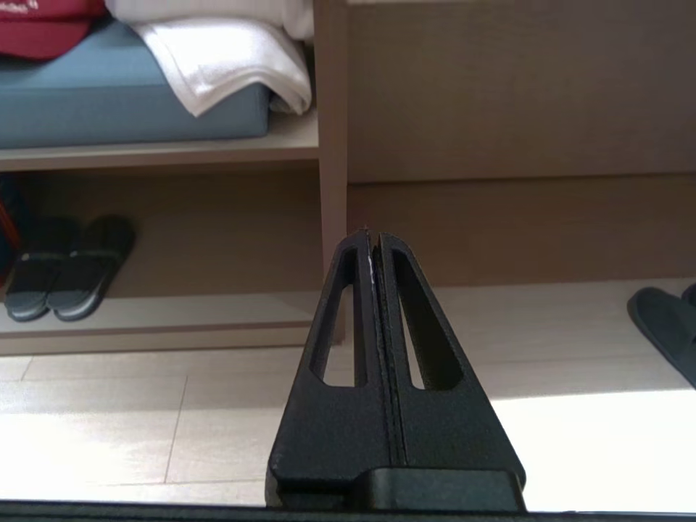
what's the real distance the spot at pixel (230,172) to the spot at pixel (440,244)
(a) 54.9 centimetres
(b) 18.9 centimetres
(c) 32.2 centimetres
(a) 54.9 centimetres

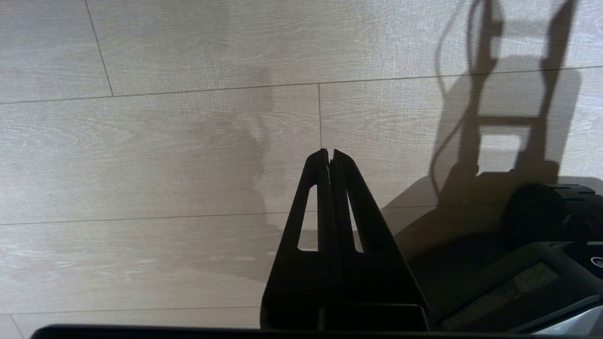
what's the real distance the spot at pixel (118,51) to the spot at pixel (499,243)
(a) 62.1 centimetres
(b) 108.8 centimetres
(a) 62.1 centimetres

